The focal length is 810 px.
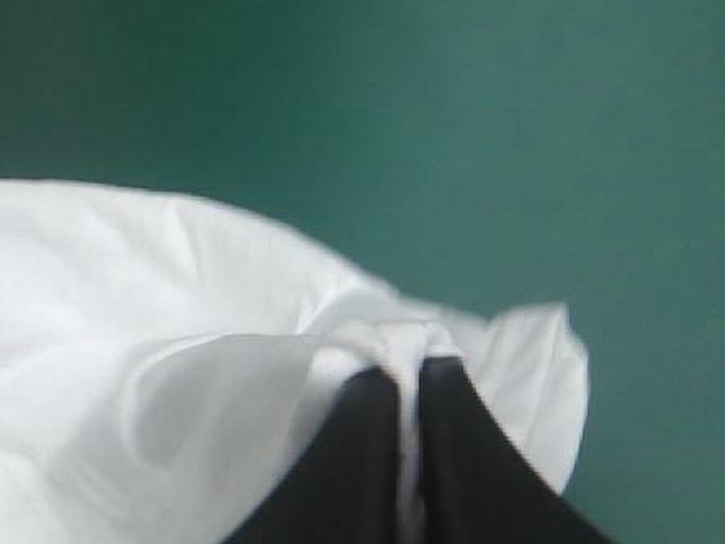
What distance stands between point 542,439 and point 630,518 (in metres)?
0.044

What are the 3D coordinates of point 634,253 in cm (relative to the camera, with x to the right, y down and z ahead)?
(11.3, -0.8, 33.4)

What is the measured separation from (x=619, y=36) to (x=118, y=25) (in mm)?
227

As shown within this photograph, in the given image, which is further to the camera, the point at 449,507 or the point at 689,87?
the point at 689,87

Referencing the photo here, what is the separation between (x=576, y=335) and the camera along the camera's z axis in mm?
333

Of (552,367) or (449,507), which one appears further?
(552,367)

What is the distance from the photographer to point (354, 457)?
9.1cm

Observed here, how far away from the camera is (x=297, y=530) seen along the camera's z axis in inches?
3.06

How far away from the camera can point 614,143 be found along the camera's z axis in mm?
340

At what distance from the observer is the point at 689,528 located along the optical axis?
0.318m

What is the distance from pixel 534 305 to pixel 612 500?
3.16 inches

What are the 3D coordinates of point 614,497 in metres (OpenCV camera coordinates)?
(0.098, 0.087, 0.323)

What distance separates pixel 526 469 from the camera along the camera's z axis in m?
0.088

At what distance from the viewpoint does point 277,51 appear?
361 mm

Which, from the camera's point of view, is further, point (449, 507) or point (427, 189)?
point (427, 189)

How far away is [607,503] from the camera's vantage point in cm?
32.3

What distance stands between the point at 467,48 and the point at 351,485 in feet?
0.971

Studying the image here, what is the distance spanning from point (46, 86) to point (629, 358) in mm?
283

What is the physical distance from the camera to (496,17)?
35.0cm

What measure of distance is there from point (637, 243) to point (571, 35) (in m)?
0.095

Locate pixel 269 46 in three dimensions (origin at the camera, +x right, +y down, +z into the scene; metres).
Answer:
(-0.042, -0.102, 0.362)
